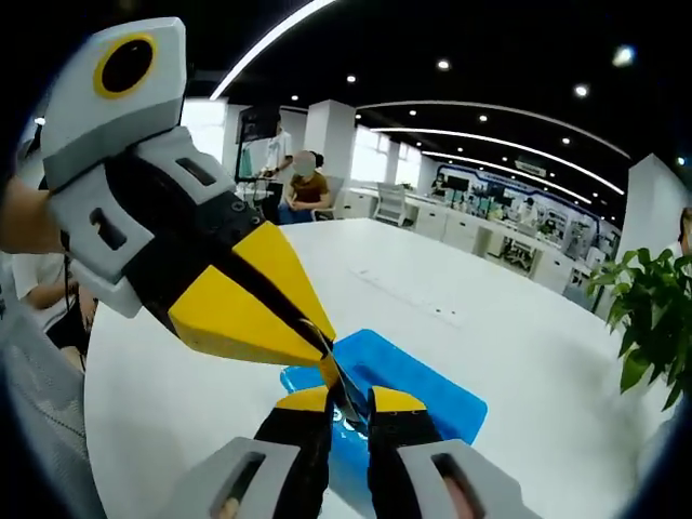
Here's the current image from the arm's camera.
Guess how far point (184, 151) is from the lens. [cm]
7.4

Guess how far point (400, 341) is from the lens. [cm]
34.5

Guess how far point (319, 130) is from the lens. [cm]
368.6

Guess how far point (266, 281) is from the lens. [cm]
7.5

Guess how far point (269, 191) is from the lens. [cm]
221.2

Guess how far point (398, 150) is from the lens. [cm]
535.7

